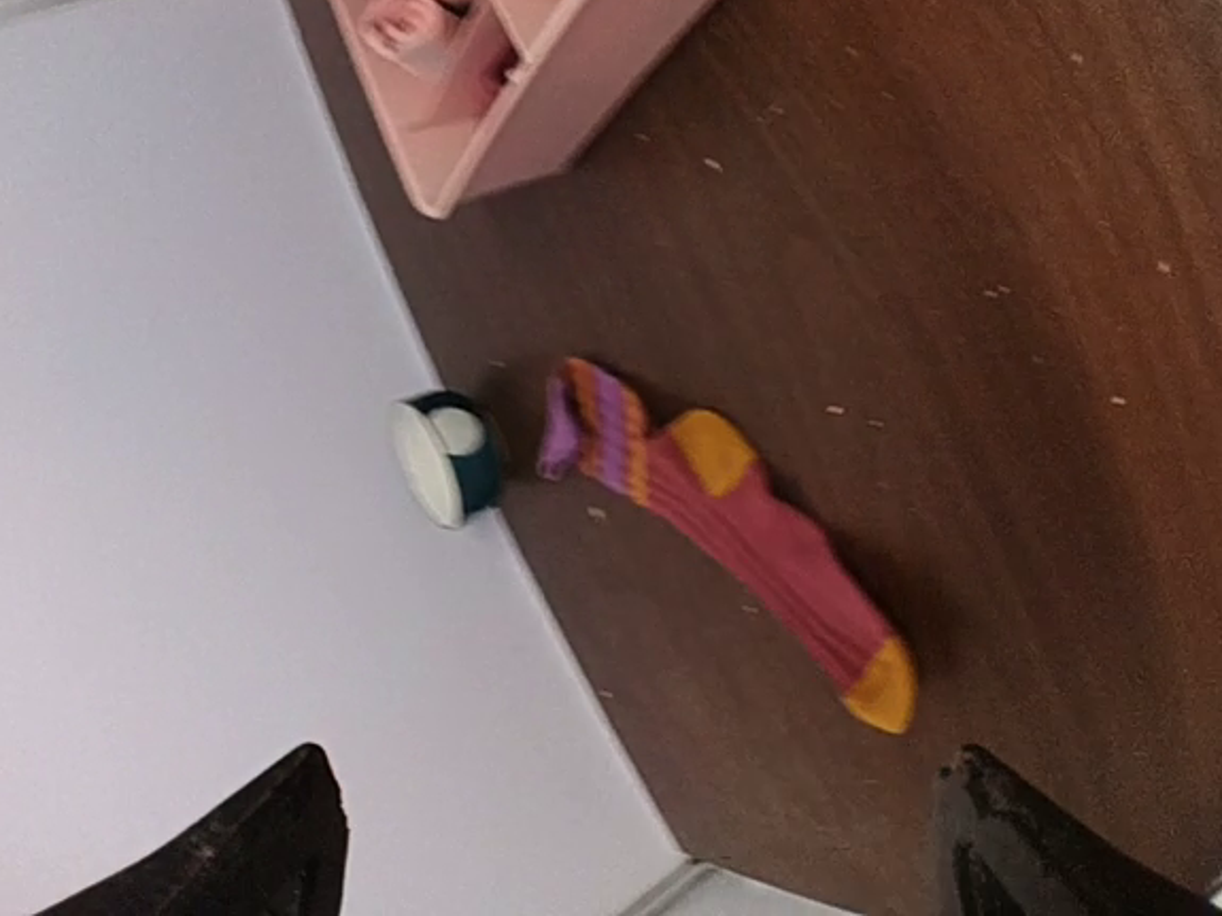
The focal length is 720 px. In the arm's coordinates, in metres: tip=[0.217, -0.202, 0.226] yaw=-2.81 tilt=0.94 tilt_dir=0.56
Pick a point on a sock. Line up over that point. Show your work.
Sock: pixel (693, 470)
Spot straight below the gripper: (1145, 380)
Offset right in the image: about -0.186 m
Offset up in the image: about -0.138 m
Image right, in the arm's axes = (cos(yaw), sin(yaw)) = (cos(-2.81), sin(-2.81)) = (-0.946, -0.326)
Image up, in the arm's axes = (-sin(yaw), cos(yaw)) = (0.326, -0.946)
Move = offset right * image right + offset up * image up = -0.186 * (-0.946, -0.326) + (-0.138) * (0.326, -0.946) = (0.131, 0.191) m
Goal = tip + move = (0.217, -0.202) + (0.131, 0.191) = (0.348, -0.011) m
Distance to move = sqrt(0.131^2 + 0.191^2) = 0.232 m
Lined up before moving (within 0.02 m)? 0.232 >= 0.02, so no
